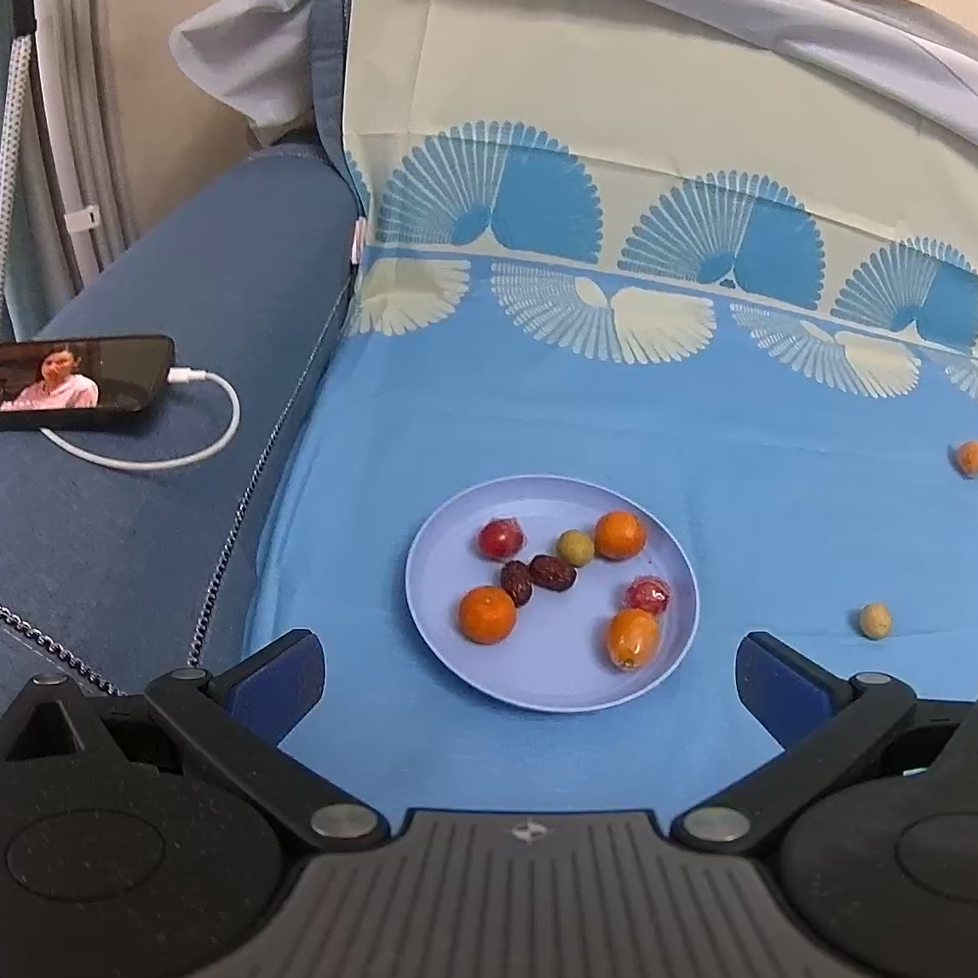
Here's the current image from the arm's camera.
Q1. Would a coin placed midway between the phone and the yellow-green fruit at (574, 546) be on the right of the yellow-green fruit at (574, 546) in the photo?
A1. no

Q2. Moving sideways at a steady speed, the phone would exit the picture slowest by heading which way, left or right?
A2. right

Q3. If this image were a map with north pointing up, which of the small orange fruit at (484, 612) or the phone would lie further north?
A3. the phone

